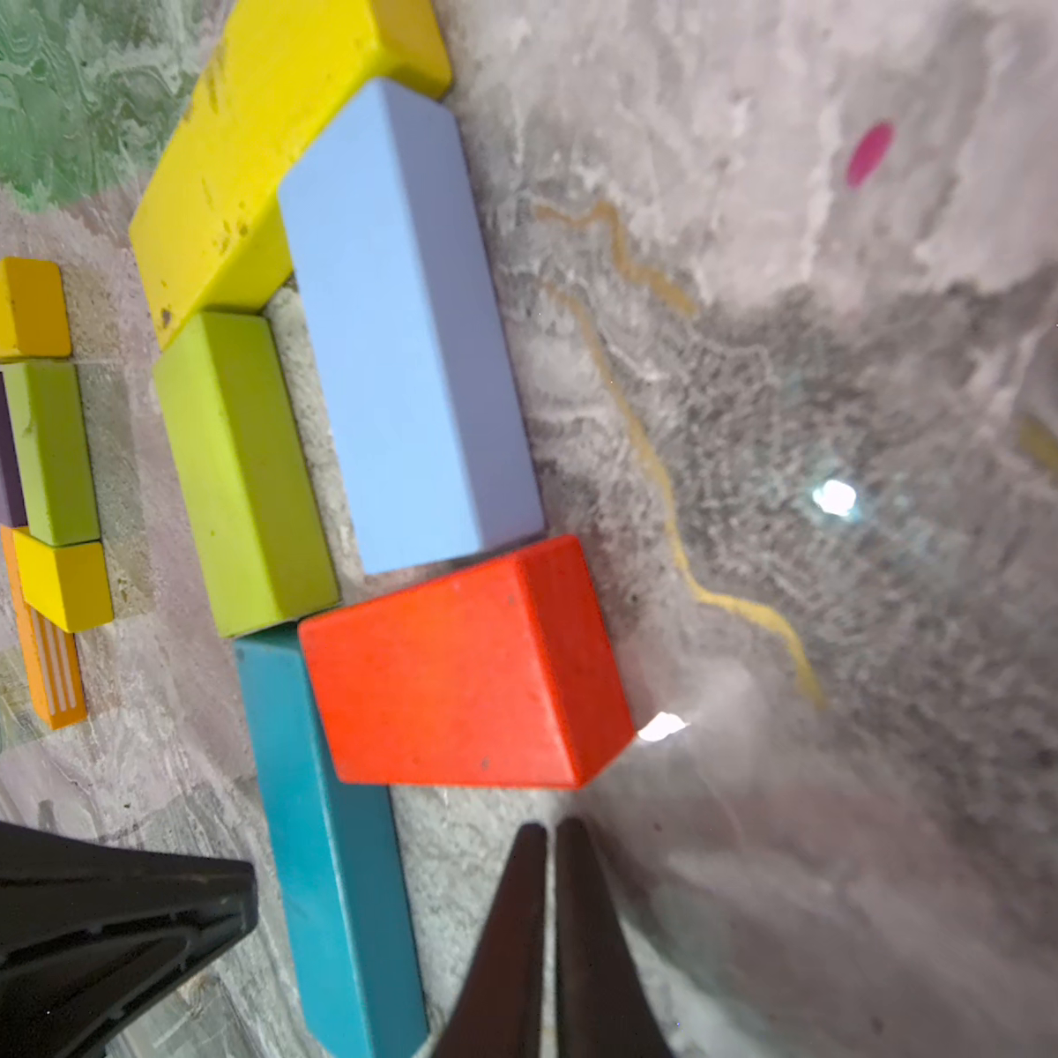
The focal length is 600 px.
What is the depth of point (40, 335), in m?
0.205
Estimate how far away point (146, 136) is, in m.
0.152
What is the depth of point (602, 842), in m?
0.094
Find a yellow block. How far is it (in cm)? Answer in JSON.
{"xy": [11, 310], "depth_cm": 20.0}
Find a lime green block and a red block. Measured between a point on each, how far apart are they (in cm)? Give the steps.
Lime green block: at (223, 398), depth ≈ 12.0 cm
Red block: at (465, 677), depth ≈ 8.5 cm
Gap in the image plane ≈ 6.9 cm
Depth gap = 12.0 - 8.5 = 3.5 cm
Distance = sqrt(gap in the image plane^2 + depth gap^2) = sqrt(6.9^2 + 3.5^2) = 7.7 cm
